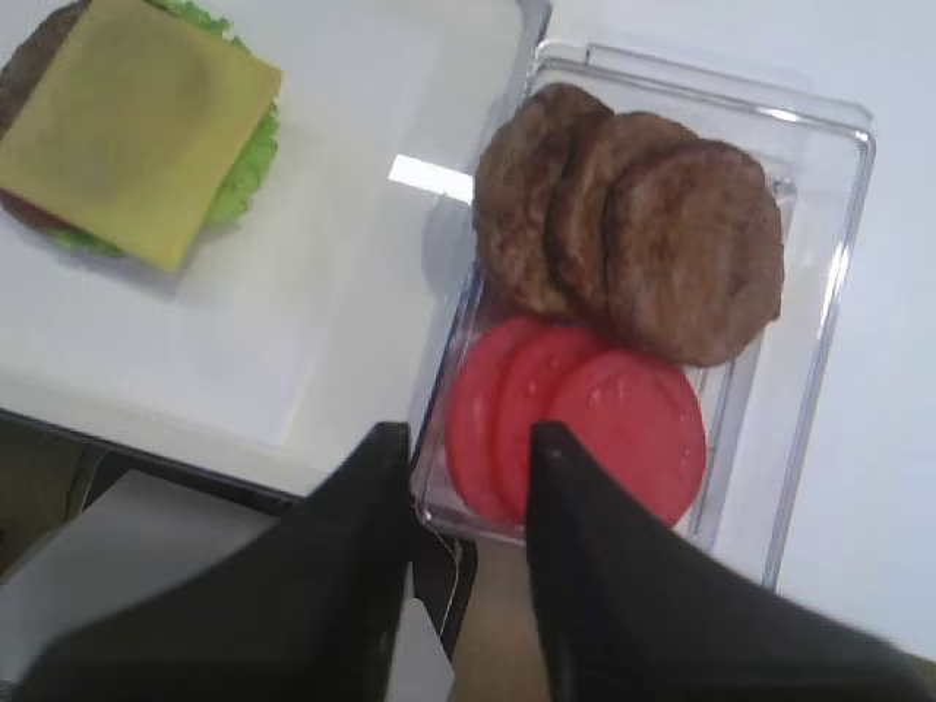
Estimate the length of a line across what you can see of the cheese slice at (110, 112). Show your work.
True size ≈ 8.1 cm
Endpoints: (43, 77), (225, 173)
Apparent size = √((225 - 43)² + (173 - 77)²) = 206 px
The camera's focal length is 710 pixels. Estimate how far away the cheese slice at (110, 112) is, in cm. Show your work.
Distance = focal length × true size / apparent size = 710 × 8.1 / 206 = 27.9 cm
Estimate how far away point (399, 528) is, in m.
0.106
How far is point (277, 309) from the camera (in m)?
0.316
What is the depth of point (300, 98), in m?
0.324
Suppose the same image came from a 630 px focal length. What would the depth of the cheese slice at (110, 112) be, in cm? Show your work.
Distance = focal length × true size / apparent size = 630 × 8.1 / 206 = 24.8 cm
